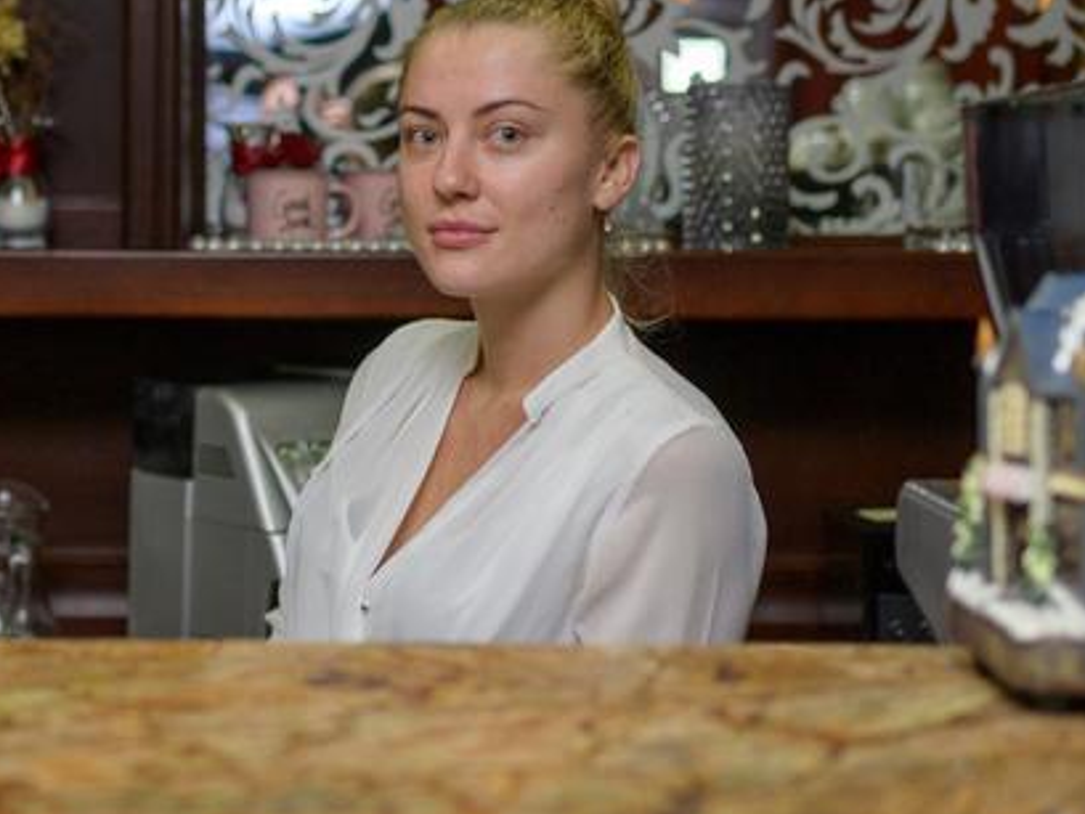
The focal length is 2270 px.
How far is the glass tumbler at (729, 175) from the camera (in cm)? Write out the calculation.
Opposite edges: (736, 80), (735, 251)
True size ~ 22.9 cm
Size in pixels = sqrt((736 - 735)**2 + (251 - 80)**2) = 171 px
Depth = focal length * true size / size in pixels = 2270 * 22.9 / 171 = 304.0 cm
